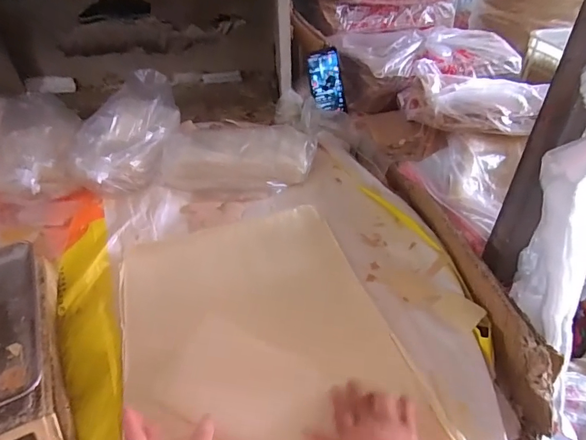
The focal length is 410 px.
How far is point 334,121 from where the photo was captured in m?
0.940

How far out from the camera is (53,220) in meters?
0.728

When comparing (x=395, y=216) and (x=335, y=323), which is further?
(x=395, y=216)

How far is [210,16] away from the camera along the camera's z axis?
1191 mm

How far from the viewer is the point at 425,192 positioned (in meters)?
0.674

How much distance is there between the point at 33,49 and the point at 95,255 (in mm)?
815

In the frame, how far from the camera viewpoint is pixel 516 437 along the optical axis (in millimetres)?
501

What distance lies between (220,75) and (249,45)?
0.126 m

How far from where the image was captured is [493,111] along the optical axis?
0.759 meters

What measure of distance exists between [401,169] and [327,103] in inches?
11.80

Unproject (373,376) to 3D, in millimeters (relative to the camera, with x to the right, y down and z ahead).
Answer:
(95, 184, 477)

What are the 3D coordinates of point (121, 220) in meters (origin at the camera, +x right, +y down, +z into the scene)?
(-0.293, 0.001, 0.693)

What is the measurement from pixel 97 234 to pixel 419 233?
538 millimetres

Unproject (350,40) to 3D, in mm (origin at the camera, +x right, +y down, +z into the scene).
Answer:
(140, -442, 997)

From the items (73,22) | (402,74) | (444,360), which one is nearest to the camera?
(444,360)

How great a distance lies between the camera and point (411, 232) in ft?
2.276

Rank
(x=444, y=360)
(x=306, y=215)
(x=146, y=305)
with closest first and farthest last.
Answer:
(x=444, y=360) → (x=146, y=305) → (x=306, y=215)

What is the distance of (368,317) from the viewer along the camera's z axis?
1.775ft

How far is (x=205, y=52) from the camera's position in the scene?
1.247 metres

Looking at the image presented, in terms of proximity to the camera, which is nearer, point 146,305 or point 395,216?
point 146,305

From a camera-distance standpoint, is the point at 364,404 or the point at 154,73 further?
the point at 154,73

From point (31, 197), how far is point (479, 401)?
0.787 meters

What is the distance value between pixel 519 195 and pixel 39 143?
0.793m
